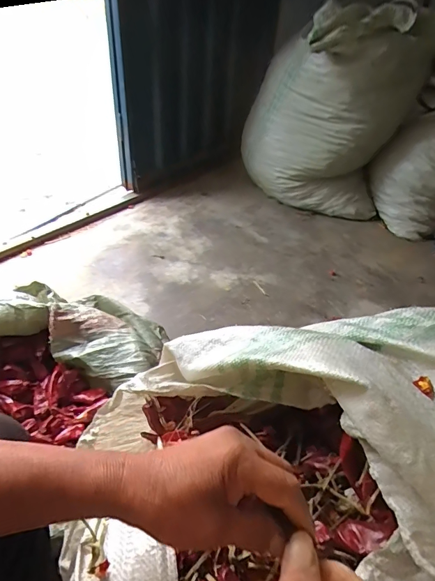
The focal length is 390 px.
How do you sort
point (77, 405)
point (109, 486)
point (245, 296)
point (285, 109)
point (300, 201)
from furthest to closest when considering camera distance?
point (300, 201), point (285, 109), point (245, 296), point (77, 405), point (109, 486)

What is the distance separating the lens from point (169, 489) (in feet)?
0.84

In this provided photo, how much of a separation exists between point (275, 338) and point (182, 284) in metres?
0.85

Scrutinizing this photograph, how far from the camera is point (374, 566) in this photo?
1.059 feet

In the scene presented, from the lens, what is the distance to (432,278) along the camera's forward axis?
4.605 feet

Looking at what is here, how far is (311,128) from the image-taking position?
146.1 cm

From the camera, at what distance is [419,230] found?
1576 millimetres

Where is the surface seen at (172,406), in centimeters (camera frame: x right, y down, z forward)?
(-5.8, 15.0, 51.3)

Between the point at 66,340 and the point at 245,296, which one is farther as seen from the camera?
the point at 245,296

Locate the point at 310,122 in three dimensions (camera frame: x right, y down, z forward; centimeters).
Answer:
(35.3, -63.7, 146.8)

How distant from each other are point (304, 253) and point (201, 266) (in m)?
0.41

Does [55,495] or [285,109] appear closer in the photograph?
[55,495]

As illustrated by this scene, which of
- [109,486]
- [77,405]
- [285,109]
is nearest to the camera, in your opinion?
[109,486]

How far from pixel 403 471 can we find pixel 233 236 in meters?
1.32

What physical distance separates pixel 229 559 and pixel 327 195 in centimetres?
151.7

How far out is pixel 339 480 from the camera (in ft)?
1.36

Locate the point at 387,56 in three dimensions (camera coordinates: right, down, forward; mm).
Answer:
(544, -751, 1233)

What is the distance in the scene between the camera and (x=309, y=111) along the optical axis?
1487 millimetres

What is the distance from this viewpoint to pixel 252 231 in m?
1.60

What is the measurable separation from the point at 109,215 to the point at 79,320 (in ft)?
2.97

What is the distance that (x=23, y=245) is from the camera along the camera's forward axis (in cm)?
137.1

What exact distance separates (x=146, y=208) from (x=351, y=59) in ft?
3.12

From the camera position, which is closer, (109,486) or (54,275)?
(109,486)
